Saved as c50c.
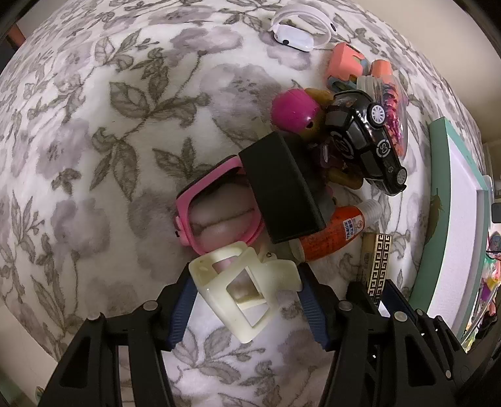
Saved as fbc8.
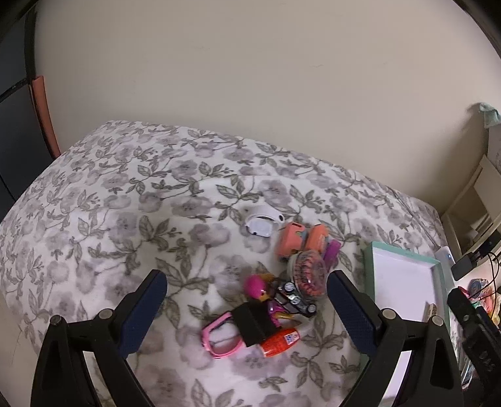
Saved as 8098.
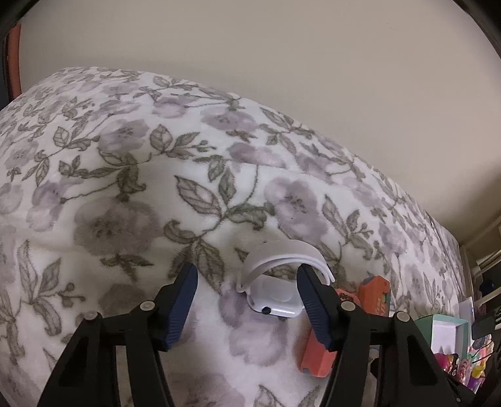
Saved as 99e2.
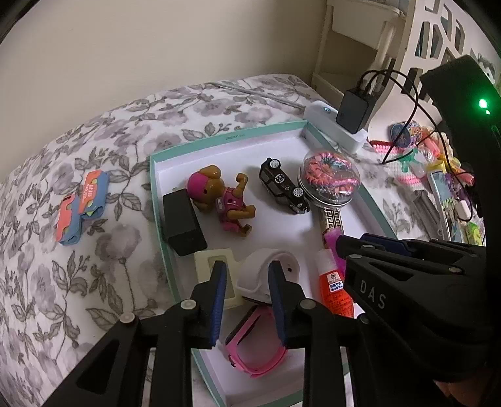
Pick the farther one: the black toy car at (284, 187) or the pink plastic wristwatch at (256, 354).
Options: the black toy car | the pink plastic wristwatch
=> the black toy car
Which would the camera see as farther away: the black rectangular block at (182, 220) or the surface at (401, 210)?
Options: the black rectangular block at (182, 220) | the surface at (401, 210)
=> the surface at (401, 210)
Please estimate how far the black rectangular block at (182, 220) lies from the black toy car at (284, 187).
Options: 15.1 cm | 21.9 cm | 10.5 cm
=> 10.5 cm
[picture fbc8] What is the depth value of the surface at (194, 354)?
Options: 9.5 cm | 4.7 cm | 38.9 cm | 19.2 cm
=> 19.2 cm
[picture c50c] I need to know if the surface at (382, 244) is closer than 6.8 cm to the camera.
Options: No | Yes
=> No
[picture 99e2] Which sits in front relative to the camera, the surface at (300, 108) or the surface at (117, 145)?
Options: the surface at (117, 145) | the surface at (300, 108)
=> the surface at (117, 145)
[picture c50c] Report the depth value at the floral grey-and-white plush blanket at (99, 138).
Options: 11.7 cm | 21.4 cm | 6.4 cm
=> 11.7 cm
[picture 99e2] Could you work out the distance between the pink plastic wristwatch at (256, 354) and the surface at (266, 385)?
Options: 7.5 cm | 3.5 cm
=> 3.5 cm
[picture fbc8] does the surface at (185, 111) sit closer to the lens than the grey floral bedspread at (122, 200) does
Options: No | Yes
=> No
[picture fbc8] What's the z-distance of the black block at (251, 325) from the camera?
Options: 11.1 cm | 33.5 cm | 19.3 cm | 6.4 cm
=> 19.3 cm
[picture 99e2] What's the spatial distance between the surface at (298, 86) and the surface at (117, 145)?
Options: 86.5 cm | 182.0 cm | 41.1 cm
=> 41.1 cm
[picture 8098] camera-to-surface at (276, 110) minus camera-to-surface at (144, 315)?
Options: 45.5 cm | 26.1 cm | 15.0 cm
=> 26.1 cm
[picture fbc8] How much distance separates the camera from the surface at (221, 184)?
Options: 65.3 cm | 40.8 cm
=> 40.8 cm
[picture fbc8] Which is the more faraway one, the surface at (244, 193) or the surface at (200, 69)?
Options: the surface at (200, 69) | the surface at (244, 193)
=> the surface at (200, 69)
